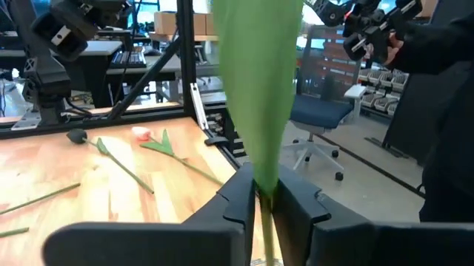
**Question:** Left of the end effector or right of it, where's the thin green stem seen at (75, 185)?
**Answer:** left

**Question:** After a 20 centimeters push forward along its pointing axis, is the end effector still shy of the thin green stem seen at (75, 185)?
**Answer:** yep

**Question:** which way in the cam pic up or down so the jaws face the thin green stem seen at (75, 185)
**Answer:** down

